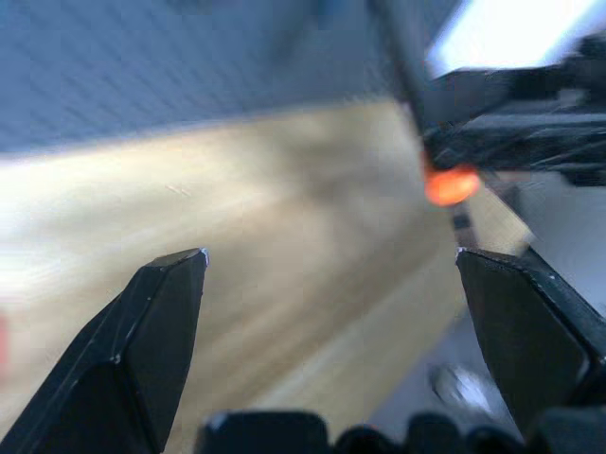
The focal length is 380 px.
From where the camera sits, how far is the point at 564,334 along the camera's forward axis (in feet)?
0.21

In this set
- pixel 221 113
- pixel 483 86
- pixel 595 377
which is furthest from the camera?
pixel 221 113

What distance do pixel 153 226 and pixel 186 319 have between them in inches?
8.30

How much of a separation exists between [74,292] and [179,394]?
0.605ft

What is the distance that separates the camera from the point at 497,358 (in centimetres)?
8.4

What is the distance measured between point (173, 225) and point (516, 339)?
25.6 centimetres

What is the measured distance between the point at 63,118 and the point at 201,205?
0.425ft

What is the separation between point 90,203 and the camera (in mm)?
268

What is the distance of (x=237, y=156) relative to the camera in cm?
35.9

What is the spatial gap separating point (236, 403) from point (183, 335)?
0.557 ft

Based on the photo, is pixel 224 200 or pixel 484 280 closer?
pixel 484 280

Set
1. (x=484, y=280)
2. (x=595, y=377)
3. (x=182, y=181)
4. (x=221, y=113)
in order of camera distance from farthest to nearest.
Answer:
1. (x=221, y=113)
2. (x=182, y=181)
3. (x=484, y=280)
4. (x=595, y=377)

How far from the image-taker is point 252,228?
31.8cm

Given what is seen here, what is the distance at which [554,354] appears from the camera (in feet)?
0.22

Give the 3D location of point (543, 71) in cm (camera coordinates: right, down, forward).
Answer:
(9.3, -6.0, 14.1)

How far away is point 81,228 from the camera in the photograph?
25.4 centimetres

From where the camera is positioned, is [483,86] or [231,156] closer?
[483,86]

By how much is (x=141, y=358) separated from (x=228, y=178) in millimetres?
285

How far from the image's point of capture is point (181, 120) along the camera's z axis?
0.36 meters

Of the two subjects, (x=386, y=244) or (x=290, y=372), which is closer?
(x=290, y=372)

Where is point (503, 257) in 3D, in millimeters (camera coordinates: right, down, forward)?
(48, 7, 90)

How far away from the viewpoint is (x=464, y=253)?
4.18 inches

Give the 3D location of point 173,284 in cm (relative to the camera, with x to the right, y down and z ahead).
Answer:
(-2.8, 1.2, 8.0)
